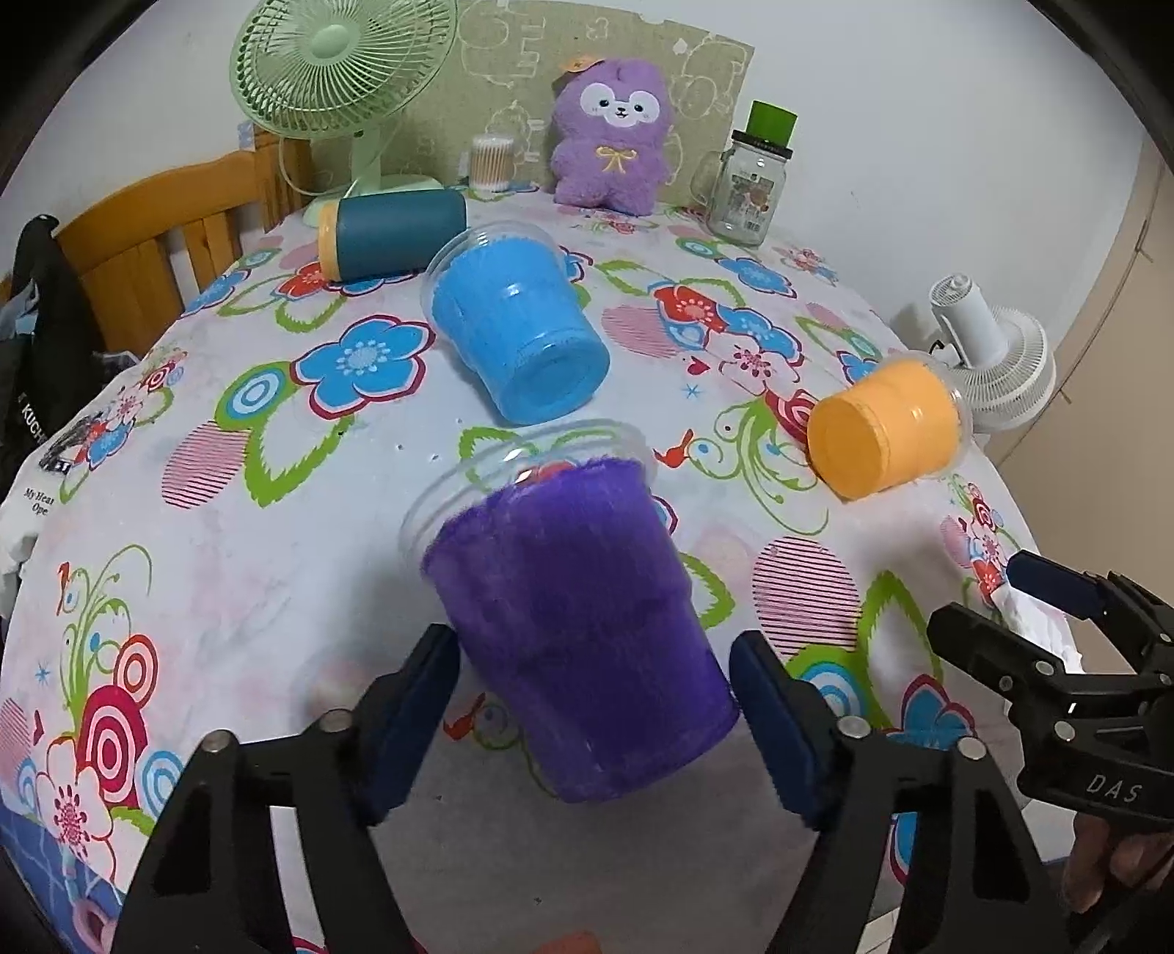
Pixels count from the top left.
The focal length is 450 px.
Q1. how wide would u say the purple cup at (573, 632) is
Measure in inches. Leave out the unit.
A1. 2

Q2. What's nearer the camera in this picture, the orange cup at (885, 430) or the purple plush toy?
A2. orange cup

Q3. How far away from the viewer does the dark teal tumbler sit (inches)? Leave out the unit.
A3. 10

